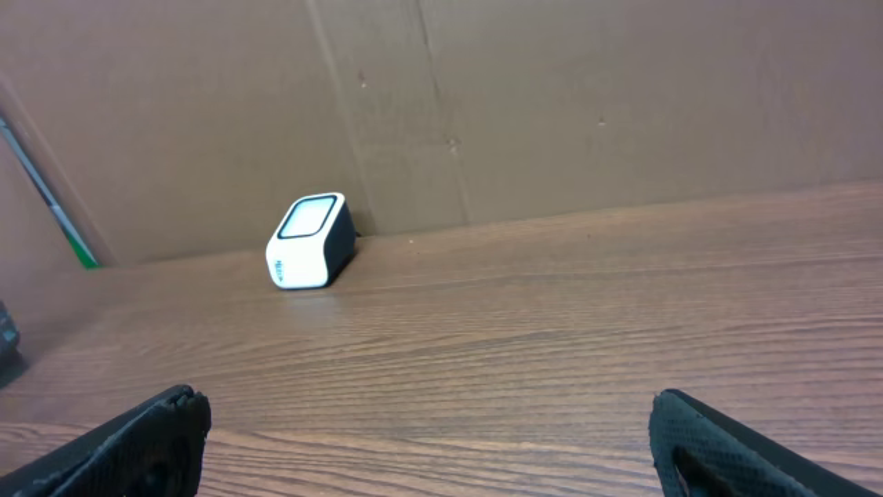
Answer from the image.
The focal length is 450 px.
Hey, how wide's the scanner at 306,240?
Looks like 12.4 centimetres.
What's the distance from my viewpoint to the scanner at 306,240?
Estimated at 57.1 centimetres.
